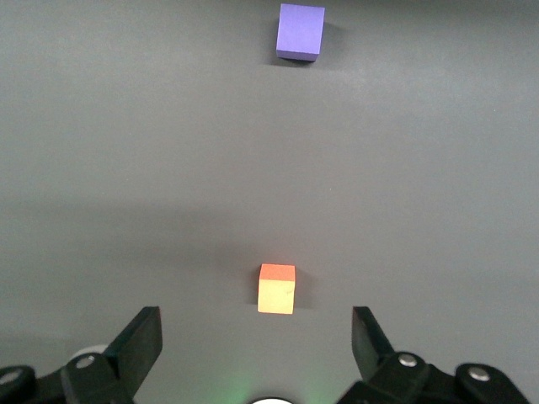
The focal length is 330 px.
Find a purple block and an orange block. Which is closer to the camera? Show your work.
Purple block: at (300, 21), depth ~ 44.4 cm
Orange block: at (278, 278), depth ~ 55.2 cm
Depths: 44.4 < 55.2
Answer: purple block
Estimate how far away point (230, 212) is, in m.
0.57
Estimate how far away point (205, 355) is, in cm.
64.9
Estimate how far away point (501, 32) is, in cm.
48.6
